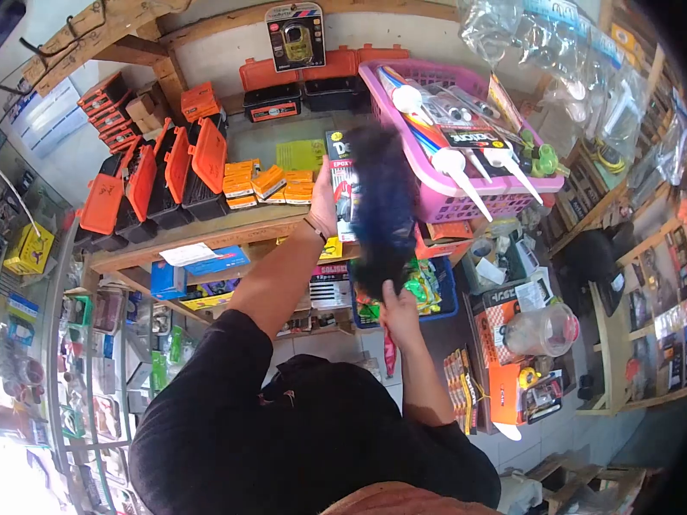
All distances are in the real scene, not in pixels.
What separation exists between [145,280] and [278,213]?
0.494 metres

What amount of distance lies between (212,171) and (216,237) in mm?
133

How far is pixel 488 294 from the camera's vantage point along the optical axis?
766 millimetres

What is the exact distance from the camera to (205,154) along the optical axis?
36.1 cm

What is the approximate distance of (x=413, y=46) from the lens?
509 millimetres

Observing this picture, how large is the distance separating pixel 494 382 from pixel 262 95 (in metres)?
1.106

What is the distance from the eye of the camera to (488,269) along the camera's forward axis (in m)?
0.760

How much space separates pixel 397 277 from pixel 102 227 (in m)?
0.571

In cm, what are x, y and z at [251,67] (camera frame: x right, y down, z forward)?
(-21.4, -48.3, 50.7)

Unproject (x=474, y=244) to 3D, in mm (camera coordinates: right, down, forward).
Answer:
(452, -47, 828)

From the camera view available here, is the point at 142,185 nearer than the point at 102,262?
Yes

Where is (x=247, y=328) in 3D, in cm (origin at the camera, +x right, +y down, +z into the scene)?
(-11.2, 8.5, 29.0)

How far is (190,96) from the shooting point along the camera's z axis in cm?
48.9

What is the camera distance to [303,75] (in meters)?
0.558

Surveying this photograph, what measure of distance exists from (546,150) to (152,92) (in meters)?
0.834

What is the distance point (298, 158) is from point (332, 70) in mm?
274

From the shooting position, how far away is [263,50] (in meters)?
0.477

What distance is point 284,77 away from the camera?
0.547 meters

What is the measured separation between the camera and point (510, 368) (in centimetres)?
64.5
